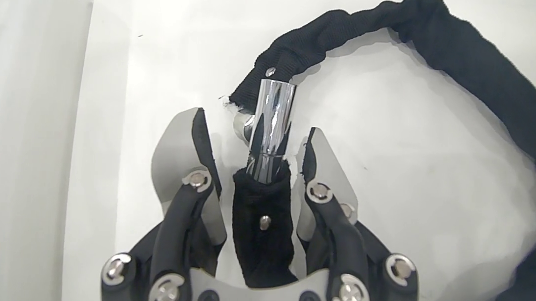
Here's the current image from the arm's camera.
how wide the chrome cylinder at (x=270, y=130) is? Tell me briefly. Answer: Close to 18 mm.
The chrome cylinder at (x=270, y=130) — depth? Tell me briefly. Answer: Estimated at 112 mm.
